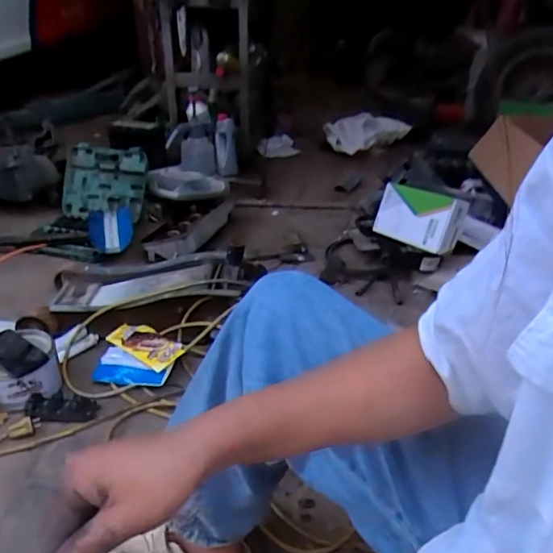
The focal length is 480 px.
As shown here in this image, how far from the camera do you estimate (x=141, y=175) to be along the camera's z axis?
1730 mm

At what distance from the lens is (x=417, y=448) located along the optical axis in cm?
42.8

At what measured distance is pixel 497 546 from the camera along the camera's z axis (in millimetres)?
346

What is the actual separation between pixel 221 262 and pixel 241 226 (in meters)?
0.455

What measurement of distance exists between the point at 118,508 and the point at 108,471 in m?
0.023

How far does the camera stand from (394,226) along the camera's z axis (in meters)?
1.358

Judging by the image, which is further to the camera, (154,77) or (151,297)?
(154,77)

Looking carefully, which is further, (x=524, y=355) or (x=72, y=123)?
(x=72, y=123)

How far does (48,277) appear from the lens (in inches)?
54.21

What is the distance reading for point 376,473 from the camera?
441 millimetres

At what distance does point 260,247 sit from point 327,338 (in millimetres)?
1022

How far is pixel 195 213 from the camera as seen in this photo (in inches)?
67.06

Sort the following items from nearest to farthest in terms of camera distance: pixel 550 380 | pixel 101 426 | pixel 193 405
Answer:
pixel 550 380, pixel 193 405, pixel 101 426

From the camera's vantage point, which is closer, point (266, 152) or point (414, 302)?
point (414, 302)

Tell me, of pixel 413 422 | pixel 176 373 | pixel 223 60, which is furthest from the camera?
pixel 223 60

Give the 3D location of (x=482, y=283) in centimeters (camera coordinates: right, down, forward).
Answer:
(13.6, 0.5, 31.7)

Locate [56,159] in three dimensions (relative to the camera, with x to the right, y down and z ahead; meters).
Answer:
(-0.951, -0.508, 2.086)

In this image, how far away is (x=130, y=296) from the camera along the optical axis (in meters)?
1.142

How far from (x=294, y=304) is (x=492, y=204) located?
1.231m

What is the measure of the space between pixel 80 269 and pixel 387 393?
110.0 centimetres

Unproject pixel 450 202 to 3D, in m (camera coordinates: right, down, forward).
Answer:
(0.445, -0.189, 1.234)

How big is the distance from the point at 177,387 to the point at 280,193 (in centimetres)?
112.3

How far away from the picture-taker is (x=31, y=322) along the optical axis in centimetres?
108.4
